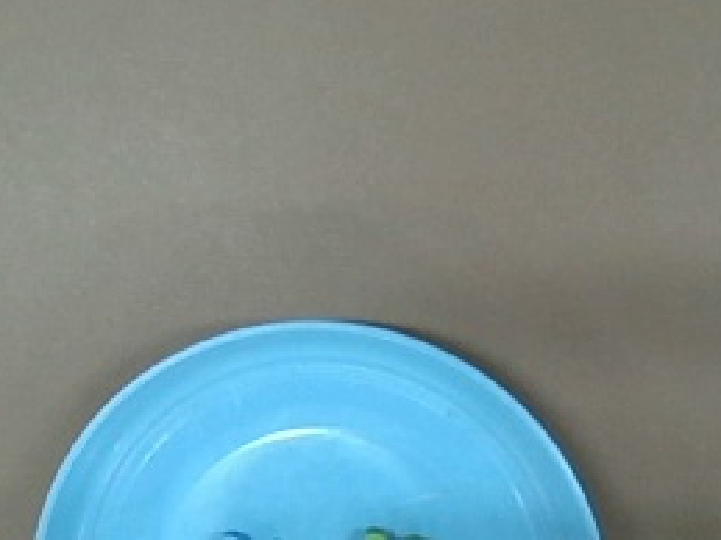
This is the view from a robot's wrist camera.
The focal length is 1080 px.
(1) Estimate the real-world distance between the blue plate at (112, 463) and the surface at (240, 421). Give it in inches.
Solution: approx. 1.9 inches
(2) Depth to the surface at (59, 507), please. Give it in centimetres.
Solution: approx. 36.4 centimetres
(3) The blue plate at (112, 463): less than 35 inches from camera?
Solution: yes
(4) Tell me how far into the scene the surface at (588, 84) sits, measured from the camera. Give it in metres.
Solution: approx. 0.375 metres
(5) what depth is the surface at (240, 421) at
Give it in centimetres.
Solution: approx. 37.9 centimetres
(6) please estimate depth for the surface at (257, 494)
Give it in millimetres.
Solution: approx. 380 millimetres
